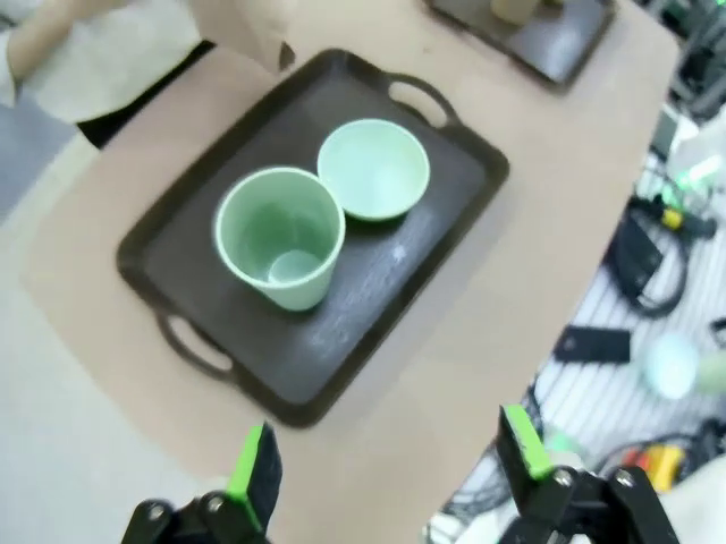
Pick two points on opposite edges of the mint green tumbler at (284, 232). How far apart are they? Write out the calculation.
Real span ≈ 9.1 cm
Endpoints: (229, 193), (335, 267)
Apparent span = √((335 - 229)² + (267 - 193)²) = 129 px
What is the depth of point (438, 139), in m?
0.480
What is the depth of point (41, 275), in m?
0.407
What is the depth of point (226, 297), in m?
0.416
